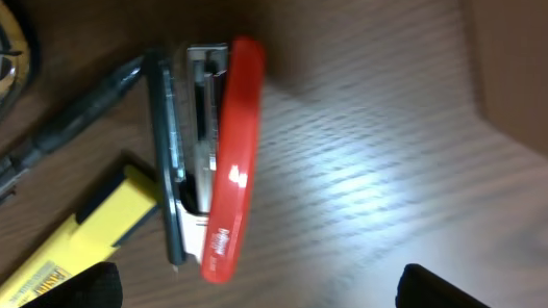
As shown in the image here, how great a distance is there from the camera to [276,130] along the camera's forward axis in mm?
144

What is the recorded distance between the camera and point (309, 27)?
12.7 cm

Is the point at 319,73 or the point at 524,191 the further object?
the point at 524,191

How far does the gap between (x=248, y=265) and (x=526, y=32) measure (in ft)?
0.517

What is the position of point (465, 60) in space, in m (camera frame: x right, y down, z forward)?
(0.076, -0.037, 0.139)

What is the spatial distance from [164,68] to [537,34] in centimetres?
14.3

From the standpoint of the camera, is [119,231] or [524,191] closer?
[119,231]

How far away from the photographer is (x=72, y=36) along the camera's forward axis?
0.394 feet

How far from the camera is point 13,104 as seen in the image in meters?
0.126

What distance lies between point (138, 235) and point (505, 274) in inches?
7.91

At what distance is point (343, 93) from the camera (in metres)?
0.140

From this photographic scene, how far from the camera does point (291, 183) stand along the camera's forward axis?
155mm

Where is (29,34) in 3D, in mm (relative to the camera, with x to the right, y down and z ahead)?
(-88, -43, 117)

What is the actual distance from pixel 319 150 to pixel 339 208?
3.3 cm

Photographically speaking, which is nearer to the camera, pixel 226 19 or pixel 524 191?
pixel 226 19

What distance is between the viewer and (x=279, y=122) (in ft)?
0.467

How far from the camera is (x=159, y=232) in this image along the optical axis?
16.0cm

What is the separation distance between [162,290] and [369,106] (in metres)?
0.140

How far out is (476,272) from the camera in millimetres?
191

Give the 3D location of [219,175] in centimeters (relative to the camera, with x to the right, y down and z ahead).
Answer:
(-2.1, 0.8, 12.6)

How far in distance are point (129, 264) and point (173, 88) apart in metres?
0.098
